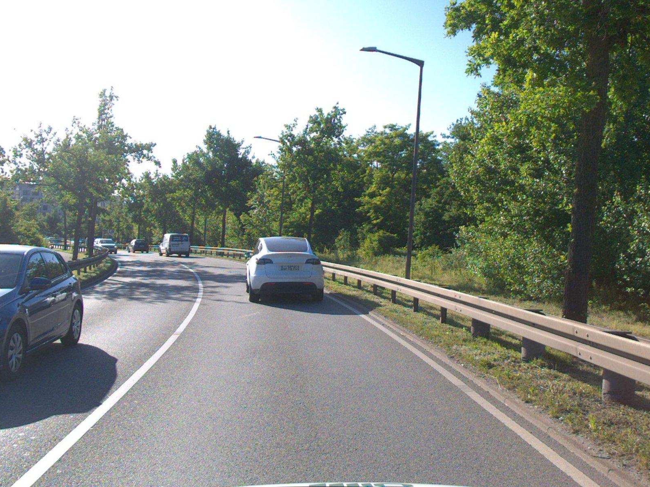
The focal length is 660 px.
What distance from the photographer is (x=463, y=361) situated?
26.6ft

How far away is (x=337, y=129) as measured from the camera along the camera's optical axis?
32.4 m

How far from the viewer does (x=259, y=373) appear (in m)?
7.56

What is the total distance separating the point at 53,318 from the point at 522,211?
45.0 feet

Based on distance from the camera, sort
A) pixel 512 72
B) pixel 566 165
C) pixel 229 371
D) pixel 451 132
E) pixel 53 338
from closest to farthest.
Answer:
1. pixel 229 371
2. pixel 53 338
3. pixel 512 72
4. pixel 566 165
5. pixel 451 132

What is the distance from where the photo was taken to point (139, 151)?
3937 centimetres

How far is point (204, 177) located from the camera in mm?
52507

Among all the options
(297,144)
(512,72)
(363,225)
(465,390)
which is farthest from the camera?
(363,225)

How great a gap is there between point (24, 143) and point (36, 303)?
73.2ft

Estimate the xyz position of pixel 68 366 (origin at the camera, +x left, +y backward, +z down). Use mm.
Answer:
(3096, -7947, 1422)

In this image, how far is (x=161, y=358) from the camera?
27.6 ft

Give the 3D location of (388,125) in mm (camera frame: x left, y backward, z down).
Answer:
(-5678, -58687, -10061)

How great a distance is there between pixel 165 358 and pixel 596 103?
6003mm

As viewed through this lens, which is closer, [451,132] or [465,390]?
[465,390]

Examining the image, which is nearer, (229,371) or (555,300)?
(229,371)

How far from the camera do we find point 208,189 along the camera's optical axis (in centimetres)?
5362

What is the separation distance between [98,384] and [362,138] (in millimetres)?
55150

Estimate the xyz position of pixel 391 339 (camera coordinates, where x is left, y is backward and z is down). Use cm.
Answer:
(-103, -1023, 143)

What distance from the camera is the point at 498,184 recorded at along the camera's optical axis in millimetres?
19735

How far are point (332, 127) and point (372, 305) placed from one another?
1780 centimetres

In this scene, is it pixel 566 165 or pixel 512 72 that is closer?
pixel 512 72

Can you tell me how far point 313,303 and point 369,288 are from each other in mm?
4231

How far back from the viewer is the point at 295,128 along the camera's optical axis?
104ft
